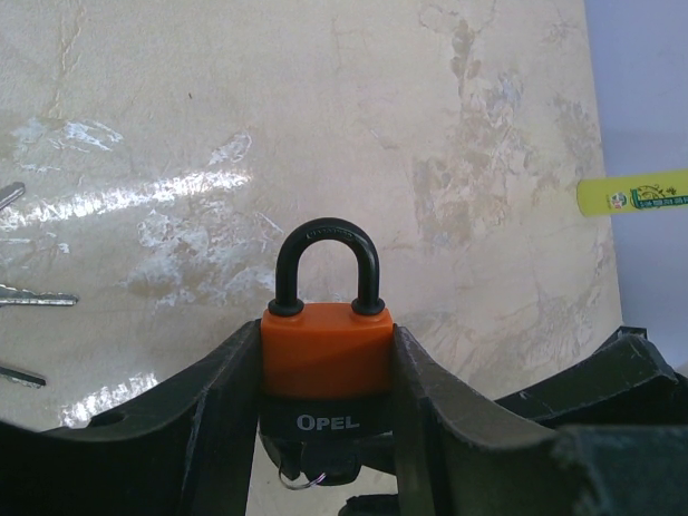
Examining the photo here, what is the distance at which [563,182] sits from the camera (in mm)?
521

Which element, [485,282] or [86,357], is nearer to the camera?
[86,357]

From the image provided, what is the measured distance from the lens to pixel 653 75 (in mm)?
562

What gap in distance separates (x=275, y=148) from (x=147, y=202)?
8.8 centimetres

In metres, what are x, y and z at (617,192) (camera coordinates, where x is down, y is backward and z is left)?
(-0.078, -0.508, -0.325)

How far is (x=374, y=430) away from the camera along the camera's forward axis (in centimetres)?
13.9

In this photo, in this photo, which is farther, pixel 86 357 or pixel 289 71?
pixel 289 71

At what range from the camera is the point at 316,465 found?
6.17 inches

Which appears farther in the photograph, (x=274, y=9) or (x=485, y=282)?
(x=485, y=282)

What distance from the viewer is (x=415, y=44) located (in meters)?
0.362

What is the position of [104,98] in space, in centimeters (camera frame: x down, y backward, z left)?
(-8.1, -22.1, 12.2)

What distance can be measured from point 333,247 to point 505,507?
0.264 meters

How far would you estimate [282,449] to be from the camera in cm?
15.8

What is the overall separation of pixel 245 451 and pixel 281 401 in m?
0.023

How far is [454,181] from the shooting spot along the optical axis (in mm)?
393

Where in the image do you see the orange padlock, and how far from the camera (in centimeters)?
(323, 363), 13.2 centimeters

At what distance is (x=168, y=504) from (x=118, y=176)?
20.0 cm

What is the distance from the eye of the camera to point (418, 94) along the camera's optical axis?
1.197 ft
